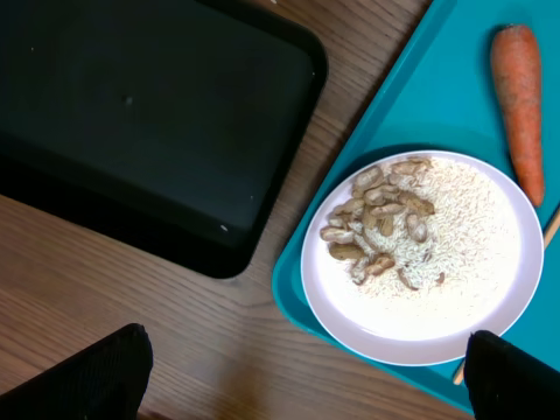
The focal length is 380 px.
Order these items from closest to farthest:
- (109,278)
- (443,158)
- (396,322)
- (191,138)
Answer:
1. (443,158)
2. (191,138)
3. (396,322)
4. (109,278)

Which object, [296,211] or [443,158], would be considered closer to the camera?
[443,158]

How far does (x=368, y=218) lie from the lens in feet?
0.93

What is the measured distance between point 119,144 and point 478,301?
0.32 m

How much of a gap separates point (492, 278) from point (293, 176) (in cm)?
18.2

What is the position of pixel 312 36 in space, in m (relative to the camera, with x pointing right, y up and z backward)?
(0.023, 0.121, -0.263)

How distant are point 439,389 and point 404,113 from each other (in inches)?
9.90

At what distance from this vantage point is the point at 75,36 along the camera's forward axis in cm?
28.3

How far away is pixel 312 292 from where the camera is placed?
305mm

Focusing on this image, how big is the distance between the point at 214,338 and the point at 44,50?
10.66 inches

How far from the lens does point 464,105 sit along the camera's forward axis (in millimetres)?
264

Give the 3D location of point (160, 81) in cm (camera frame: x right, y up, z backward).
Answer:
(-8.7, 9.5, -28.5)

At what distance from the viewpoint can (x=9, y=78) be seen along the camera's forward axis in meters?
0.30

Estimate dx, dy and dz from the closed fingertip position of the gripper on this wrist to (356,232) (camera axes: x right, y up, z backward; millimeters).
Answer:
(53, 16, -197)

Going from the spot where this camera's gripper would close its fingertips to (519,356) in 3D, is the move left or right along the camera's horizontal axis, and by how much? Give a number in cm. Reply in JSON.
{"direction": "right", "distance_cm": 4.2}

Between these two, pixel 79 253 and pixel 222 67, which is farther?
pixel 79 253

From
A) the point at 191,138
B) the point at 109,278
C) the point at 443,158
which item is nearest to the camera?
the point at 443,158

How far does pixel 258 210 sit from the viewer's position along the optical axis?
1.013ft

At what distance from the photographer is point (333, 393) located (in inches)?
14.38

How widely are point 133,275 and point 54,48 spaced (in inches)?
7.45

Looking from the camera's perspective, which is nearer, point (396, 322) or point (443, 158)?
point (443, 158)

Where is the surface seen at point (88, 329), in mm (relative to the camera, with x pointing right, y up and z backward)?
(-181, -113, -371)

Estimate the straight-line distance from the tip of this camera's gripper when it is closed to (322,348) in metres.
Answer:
0.27

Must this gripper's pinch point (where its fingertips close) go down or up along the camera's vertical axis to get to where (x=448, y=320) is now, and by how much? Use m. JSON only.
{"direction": "down", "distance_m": 0.061}

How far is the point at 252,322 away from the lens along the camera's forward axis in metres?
0.35

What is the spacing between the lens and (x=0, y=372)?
402 mm

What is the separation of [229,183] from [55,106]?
0.14 m
